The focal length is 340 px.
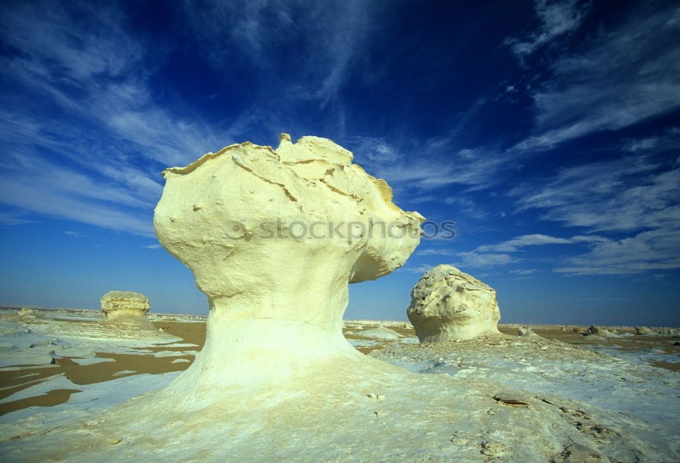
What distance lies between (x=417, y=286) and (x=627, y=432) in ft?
26.8

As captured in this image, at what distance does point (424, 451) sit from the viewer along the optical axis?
7.61ft

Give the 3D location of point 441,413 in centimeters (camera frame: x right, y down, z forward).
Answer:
(85, 153, 289)

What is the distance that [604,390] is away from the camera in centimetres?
458

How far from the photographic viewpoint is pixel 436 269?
437 inches

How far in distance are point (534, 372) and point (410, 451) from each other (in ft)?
14.4

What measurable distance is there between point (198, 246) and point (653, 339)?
25956mm

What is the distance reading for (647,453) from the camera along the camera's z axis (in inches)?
96.9

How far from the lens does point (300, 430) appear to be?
2850 millimetres

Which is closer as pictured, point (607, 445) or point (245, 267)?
point (607, 445)

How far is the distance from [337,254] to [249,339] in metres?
1.52

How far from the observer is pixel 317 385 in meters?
3.64

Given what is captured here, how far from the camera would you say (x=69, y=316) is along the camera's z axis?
43.8 m

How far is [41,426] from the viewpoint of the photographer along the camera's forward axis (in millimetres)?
3627

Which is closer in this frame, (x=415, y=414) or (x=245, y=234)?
(x=415, y=414)

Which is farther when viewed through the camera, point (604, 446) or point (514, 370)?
point (514, 370)

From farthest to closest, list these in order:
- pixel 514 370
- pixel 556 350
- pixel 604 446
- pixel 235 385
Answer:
pixel 556 350 → pixel 514 370 → pixel 235 385 → pixel 604 446

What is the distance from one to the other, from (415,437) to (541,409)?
51.4 inches

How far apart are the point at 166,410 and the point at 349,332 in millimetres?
24660

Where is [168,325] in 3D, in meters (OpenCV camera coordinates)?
(-14.77, 8.04, 29.56)

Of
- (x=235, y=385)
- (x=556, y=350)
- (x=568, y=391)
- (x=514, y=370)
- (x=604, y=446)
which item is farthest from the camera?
(x=556, y=350)

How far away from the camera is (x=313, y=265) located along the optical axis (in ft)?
14.7

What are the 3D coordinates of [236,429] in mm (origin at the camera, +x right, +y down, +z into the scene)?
(-913, 1740, 3027)
